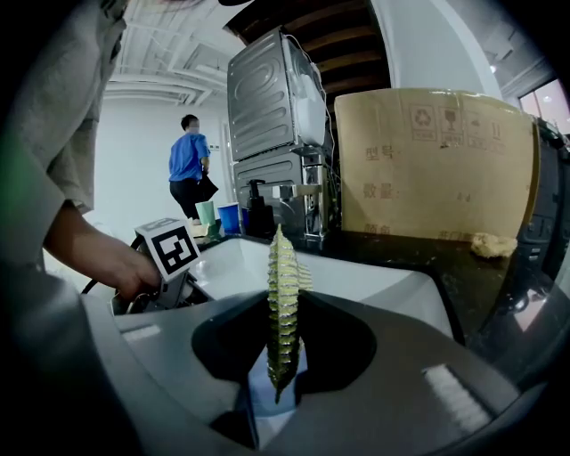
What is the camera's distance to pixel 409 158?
0.621 feet

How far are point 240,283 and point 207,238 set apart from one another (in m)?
0.16

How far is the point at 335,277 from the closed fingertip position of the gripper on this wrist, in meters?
0.15

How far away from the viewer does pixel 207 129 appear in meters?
1.82

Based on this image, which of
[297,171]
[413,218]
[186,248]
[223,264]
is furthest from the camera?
[297,171]

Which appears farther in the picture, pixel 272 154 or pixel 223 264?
pixel 272 154

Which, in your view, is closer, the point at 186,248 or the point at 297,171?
the point at 186,248

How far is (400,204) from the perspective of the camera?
0.23 metres

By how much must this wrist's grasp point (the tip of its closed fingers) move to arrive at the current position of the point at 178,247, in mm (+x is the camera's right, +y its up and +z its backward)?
(-140, 22, -41)

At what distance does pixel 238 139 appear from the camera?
717 mm

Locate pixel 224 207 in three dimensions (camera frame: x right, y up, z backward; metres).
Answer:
(-0.192, 0.046, -0.374)

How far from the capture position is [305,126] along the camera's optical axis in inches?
21.92

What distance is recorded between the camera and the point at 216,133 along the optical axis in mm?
1965

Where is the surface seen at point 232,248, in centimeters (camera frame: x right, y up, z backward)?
(-16.0, -6.8, -35.4)

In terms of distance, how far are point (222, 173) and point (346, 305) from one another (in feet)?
8.69

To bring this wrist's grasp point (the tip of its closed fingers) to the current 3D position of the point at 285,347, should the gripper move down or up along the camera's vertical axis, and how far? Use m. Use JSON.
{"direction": "down", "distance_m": 0.031}

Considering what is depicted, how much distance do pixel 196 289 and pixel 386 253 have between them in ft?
1.03

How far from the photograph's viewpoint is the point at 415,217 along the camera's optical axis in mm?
219

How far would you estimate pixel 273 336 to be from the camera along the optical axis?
7.8 cm

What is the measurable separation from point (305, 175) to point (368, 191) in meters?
0.14

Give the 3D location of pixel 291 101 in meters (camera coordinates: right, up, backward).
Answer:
(0.009, 0.579, -0.507)

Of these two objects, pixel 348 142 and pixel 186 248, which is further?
pixel 348 142

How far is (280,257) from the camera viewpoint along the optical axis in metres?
0.10

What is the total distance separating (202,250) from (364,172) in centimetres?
40.8

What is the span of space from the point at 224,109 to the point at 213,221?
279.0cm

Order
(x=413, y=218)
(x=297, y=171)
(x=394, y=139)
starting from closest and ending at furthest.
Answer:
(x=394, y=139) → (x=413, y=218) → (x=297, y=171)

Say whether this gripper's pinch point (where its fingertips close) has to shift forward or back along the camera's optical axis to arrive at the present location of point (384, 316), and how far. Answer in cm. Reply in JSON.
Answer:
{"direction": "back", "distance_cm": 5.6}
